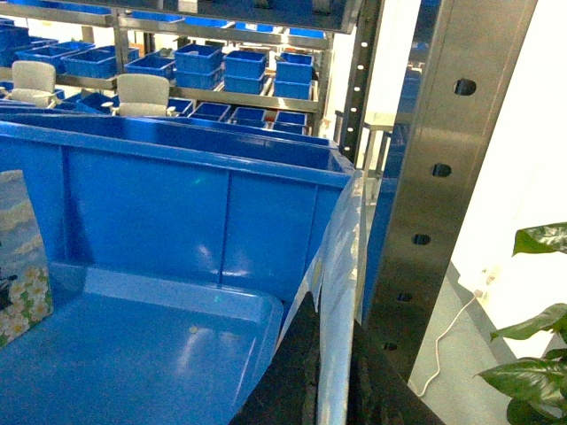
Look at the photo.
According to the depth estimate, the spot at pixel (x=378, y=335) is 28 cm from the camera.
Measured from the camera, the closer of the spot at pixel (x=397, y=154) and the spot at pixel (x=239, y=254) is the spot at pixel (x=397, y=154).
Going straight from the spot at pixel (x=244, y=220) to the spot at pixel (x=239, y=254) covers 4 cm.
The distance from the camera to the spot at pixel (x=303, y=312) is 8 cm.
